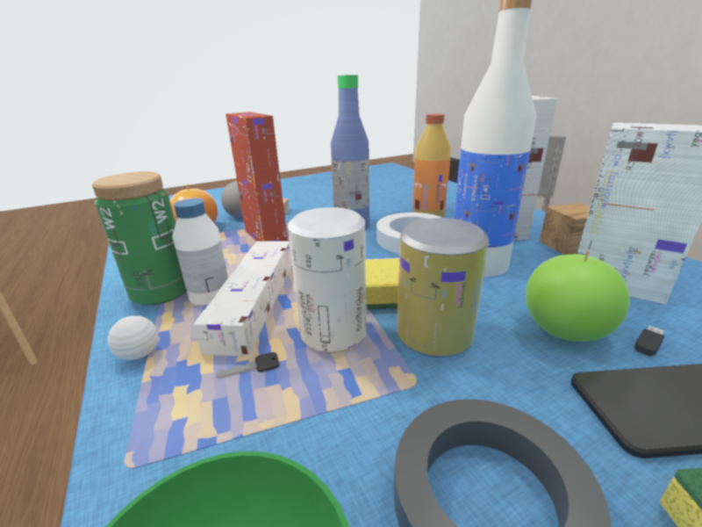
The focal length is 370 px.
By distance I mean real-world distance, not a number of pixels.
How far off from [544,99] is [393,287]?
0.318m

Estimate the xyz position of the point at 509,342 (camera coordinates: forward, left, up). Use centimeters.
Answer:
(35.3, -15.1, -7.6)

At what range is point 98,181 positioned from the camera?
1.254 feet

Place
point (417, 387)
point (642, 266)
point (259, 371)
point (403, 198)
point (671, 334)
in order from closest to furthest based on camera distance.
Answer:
point (417, 387) → point (259, 371) → point (671, 334) → point (642, 266) → point (403, 198)

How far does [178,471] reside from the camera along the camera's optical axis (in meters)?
0.209

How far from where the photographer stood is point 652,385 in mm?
291

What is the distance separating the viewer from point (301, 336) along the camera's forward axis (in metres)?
0.358

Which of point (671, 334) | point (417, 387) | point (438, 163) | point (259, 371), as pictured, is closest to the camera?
point (417, 387)

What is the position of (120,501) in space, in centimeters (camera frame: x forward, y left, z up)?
(23.1, 14.3, -14.8)

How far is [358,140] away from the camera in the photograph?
1.799 ft

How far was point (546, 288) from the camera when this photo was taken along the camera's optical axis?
1.090ft

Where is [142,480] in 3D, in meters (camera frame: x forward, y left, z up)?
(0.243, 0.136, -0.142)

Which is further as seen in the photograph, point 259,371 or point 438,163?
point 438,163

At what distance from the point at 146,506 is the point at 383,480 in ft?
0.448

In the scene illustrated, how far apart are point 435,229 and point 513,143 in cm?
15.8

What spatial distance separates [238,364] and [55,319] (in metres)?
2.228

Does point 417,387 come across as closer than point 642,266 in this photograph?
Yes

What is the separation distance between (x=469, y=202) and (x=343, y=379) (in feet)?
0.840

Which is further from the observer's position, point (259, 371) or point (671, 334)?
point (671, 334)

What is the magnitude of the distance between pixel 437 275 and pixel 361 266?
6.5 centimetres

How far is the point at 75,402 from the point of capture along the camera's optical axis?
1.467 m

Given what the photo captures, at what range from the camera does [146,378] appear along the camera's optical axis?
32.5 cm

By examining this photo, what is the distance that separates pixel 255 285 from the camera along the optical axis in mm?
392
